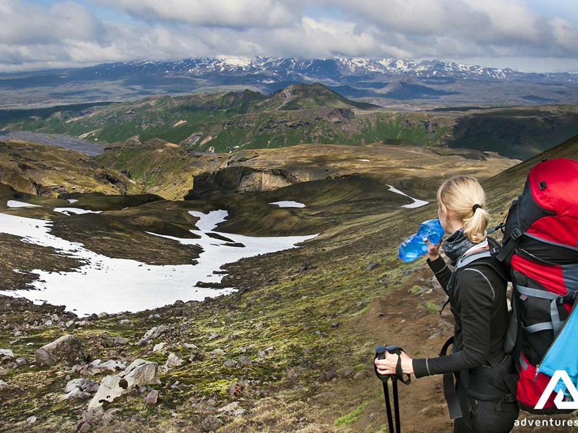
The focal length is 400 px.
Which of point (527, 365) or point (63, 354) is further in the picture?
point (63, 354)

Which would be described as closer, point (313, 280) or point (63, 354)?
point (63, 354)

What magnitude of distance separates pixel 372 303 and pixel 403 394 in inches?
322

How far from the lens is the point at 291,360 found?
14.5 m

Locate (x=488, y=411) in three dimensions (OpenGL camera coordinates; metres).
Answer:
(2.49, -2.44, -4.96)

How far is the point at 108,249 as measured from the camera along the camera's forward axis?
47.1m

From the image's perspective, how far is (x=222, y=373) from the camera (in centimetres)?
1376

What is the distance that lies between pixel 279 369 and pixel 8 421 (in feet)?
25.4

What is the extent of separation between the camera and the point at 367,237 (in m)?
46.6

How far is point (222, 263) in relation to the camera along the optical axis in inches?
2013

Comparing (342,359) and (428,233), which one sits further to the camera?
(342,359)

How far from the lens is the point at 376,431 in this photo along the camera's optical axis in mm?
8878

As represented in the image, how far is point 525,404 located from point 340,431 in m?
5.71

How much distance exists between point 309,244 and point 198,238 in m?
27.4

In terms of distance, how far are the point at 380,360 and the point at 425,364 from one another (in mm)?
588

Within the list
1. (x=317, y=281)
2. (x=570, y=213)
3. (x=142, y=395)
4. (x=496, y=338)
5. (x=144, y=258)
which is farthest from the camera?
(x=144, y=258)

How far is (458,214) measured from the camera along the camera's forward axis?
5.12 m

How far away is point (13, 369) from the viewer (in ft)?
46.1

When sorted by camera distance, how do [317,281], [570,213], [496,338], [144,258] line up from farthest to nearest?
[144,258]
[317,281]
[496,338]
[570,213]

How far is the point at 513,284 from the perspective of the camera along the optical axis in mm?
4623

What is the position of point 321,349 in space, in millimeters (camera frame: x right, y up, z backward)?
(1224, -4986, -14986)

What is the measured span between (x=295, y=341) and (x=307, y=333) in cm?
84

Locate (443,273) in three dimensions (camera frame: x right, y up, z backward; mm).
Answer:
(2293, -851, -5915)
